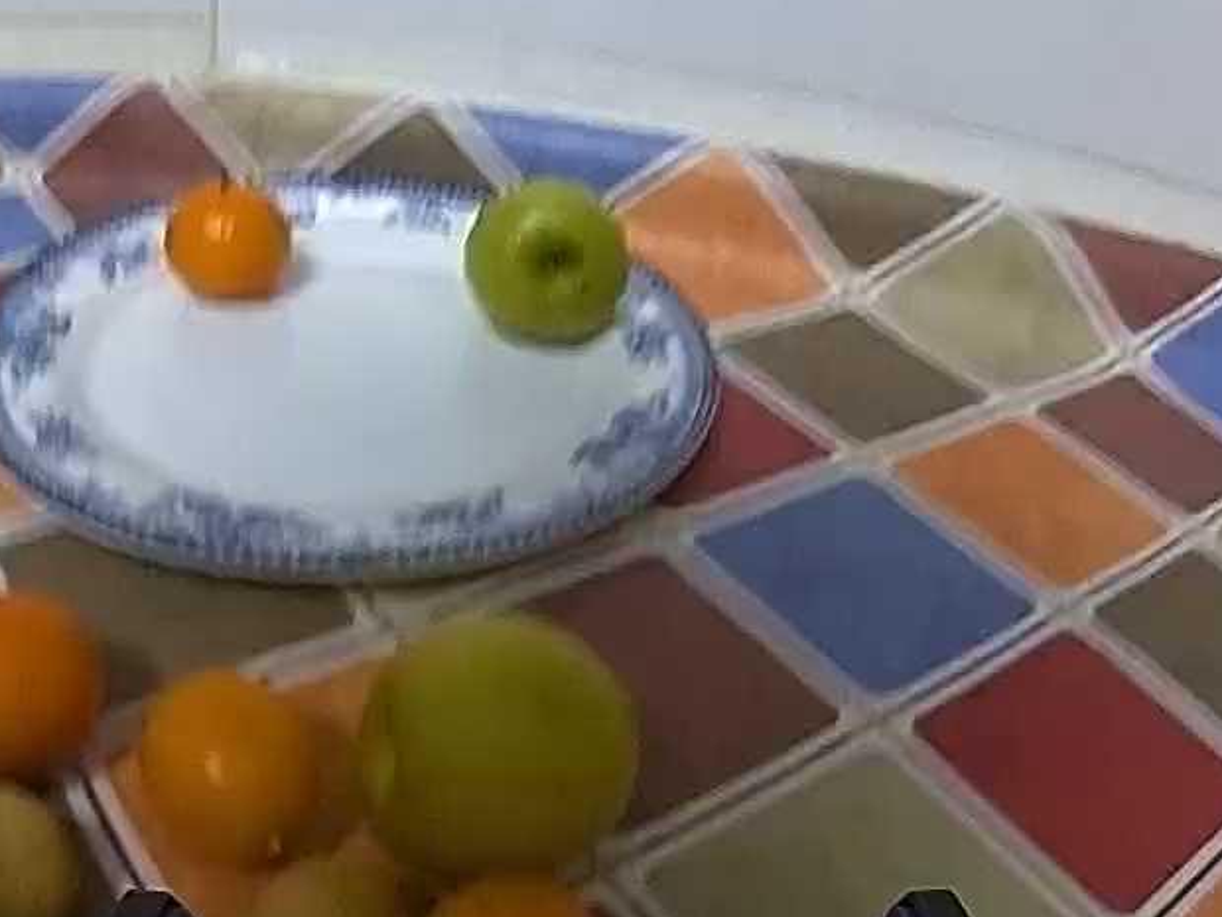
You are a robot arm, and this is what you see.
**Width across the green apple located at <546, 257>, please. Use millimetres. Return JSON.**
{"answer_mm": 48}

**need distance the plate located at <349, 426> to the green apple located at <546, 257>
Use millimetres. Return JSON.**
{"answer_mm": 77}

